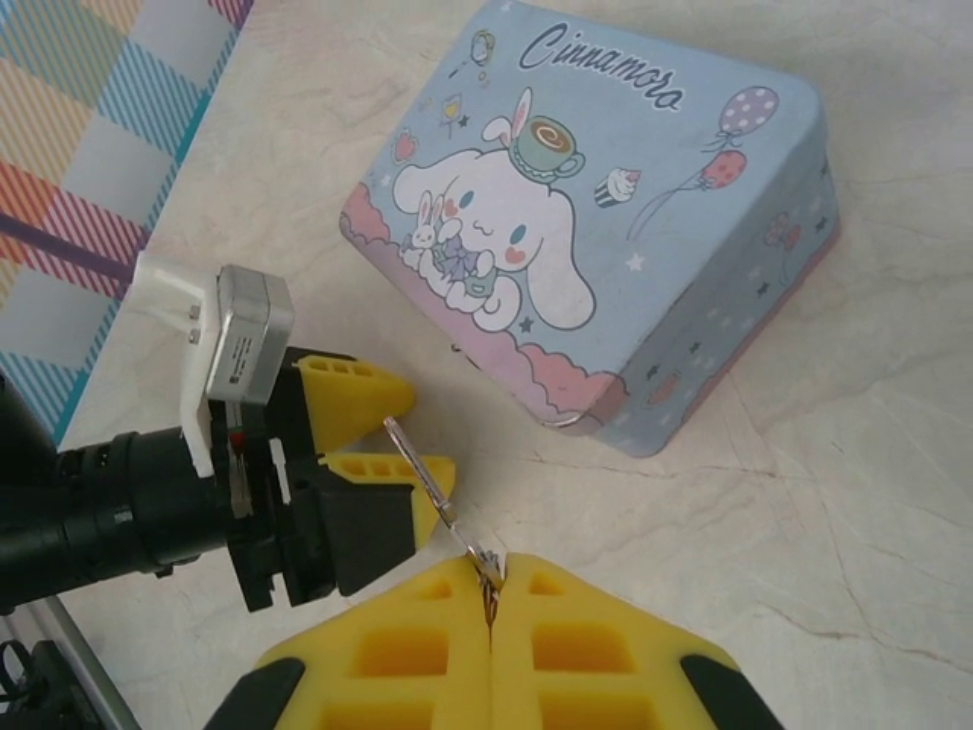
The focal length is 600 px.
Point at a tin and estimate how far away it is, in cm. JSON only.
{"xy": [608, 228], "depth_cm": 19.6}
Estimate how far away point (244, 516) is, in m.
0.229
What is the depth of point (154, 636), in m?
0.405
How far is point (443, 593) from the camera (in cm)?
8.0
